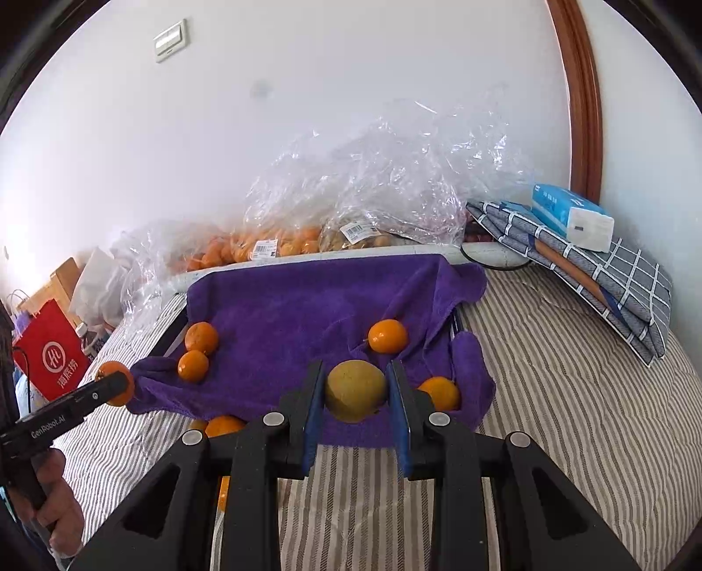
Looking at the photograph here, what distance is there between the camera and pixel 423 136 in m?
0.296

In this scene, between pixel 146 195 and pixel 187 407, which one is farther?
pixel 146 195

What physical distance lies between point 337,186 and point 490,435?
401 millimetres

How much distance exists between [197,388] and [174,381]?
0.132 ft

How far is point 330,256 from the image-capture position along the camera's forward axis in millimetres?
345

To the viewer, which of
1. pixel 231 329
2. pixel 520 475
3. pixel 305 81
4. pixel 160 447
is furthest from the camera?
pixel 305 81

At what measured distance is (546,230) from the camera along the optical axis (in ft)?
0.815

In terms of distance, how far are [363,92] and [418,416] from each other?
0.478 m

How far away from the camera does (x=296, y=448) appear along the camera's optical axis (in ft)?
0.226

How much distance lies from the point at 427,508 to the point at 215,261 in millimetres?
481

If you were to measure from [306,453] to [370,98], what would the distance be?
0.488m

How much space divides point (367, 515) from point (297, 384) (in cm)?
12.8

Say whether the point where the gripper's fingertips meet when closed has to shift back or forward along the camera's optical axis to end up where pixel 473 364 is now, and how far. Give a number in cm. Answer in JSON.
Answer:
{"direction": "forward", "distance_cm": 5.1}

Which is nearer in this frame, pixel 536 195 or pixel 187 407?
pixel 187 407

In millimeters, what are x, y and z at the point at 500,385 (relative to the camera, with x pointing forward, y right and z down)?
(196, 122, 73)

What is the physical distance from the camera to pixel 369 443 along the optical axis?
0.170m

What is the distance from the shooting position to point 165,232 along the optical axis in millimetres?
368

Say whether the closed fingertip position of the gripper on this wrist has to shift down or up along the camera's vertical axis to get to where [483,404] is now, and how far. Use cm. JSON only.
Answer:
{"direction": "down", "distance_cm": 4.1}

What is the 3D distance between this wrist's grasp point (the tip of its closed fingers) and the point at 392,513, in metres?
0.105

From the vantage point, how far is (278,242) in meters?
0.412

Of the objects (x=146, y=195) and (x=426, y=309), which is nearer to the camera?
(x=426, y=309)

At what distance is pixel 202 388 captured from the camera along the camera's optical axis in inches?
9.18

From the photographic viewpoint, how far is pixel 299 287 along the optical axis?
1.114 feet

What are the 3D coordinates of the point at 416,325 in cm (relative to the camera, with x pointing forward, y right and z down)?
(25.7, 5.9, 2.5)

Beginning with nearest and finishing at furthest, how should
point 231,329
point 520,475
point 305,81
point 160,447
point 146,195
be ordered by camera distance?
1. point 520,475
2. point 160,447
3. point 231,329
4. point 305,81
5. point 146,195

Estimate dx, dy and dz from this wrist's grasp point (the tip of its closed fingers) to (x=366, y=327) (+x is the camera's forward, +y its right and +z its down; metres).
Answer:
(0.132, 0.009, -0.009)

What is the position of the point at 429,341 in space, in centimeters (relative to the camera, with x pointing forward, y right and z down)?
(22.8, 6.4, 3.7)
